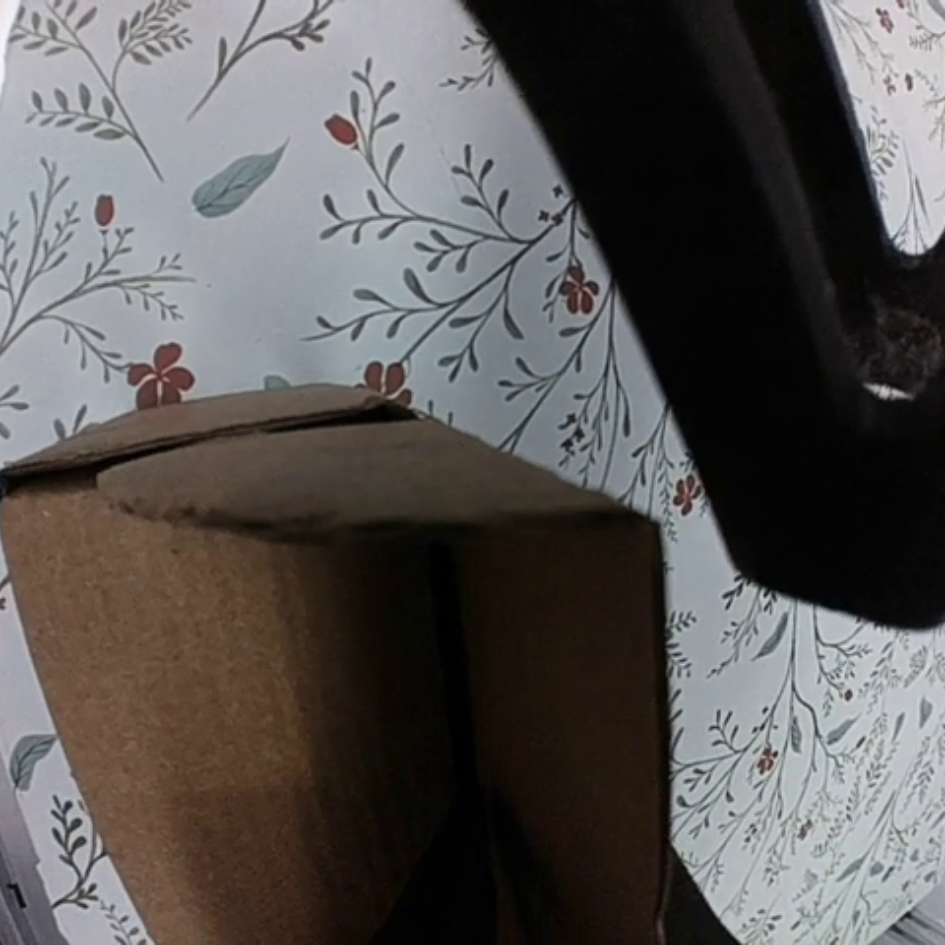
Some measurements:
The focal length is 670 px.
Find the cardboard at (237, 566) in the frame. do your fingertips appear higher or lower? Lower.
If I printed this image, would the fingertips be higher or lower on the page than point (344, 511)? Lower.
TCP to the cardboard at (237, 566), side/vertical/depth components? Left 2.0 inches, up 1.2 inches, forward 0.9 inches.
